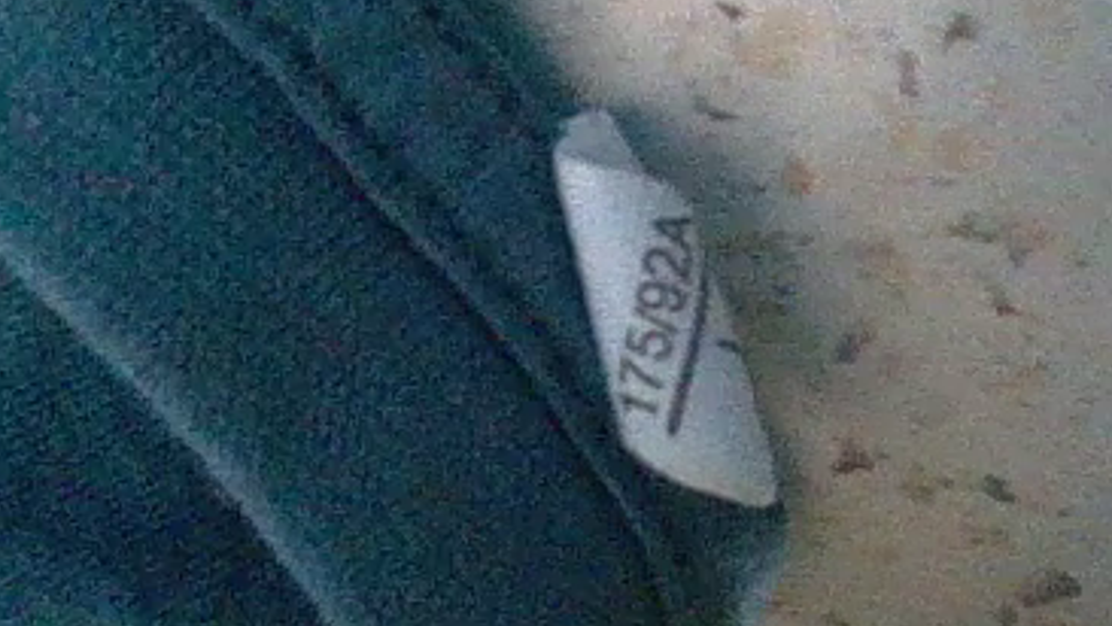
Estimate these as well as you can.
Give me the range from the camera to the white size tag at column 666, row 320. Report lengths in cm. Approximately 6.5 cm.
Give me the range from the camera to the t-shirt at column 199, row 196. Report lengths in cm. Approximately 6.0 cm.
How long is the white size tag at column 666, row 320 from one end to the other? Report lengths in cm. around 2.3 cm
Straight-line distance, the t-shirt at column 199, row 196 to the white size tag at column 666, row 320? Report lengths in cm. That's roughly 2.5 cm.
